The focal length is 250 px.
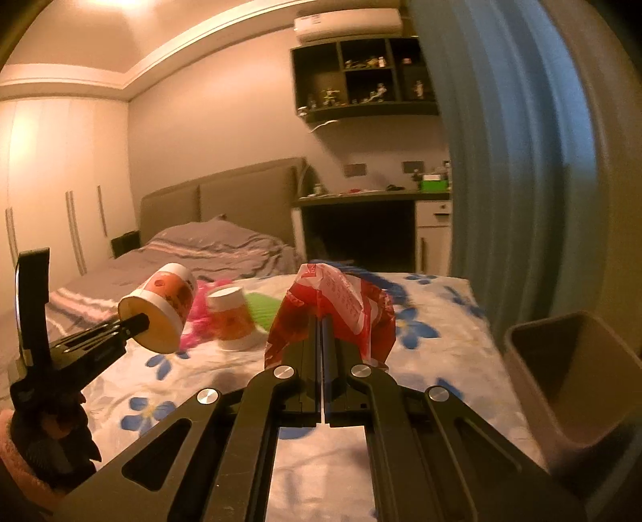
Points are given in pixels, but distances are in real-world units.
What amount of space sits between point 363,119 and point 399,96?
1.274ft

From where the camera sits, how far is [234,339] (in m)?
0.309

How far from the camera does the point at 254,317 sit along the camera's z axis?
382mm

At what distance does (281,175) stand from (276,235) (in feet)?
1.456

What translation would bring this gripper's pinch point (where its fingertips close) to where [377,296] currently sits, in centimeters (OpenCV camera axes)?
(3.2, -1.7, 1.1)

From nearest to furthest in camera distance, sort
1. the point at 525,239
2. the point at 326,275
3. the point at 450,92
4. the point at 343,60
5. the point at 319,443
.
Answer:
the point at 326,275
the point at 319,443
the point at 525,239
the point at 450,92
the point at 343,60

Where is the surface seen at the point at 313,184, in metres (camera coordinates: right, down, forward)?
(-0.059, -0.619, 1.876)

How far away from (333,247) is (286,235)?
34.2 cm

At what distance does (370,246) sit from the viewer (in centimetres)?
169.4

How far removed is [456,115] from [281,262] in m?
1.233

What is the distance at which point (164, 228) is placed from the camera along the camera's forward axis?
1.976 meters

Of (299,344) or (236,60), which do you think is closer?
(299,344)

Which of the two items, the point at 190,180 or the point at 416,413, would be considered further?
the point at 190,180

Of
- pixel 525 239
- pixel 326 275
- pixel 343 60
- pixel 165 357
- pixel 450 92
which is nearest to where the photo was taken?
pixel 326 275

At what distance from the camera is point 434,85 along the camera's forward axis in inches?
42.94

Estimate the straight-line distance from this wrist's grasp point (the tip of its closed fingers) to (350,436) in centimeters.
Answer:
13.6

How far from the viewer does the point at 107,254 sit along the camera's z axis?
77.63 inches

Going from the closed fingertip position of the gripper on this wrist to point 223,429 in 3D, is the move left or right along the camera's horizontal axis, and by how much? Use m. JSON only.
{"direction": "left", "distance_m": 0.031}

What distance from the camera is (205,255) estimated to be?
1477 mm

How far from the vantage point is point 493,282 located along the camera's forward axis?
77.4 cm

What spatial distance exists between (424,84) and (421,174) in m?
0.711

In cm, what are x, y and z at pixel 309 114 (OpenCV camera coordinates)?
(-7.4, -103.5, 150.5)

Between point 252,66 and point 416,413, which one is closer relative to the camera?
point 416,413

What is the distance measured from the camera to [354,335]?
4.80 inches

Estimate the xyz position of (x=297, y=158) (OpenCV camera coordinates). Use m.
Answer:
(-0.178, -0.811, 1.791)

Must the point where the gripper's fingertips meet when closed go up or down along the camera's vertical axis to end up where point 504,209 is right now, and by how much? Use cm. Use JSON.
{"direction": "up", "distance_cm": 22.1}

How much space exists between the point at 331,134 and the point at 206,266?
133.1cm
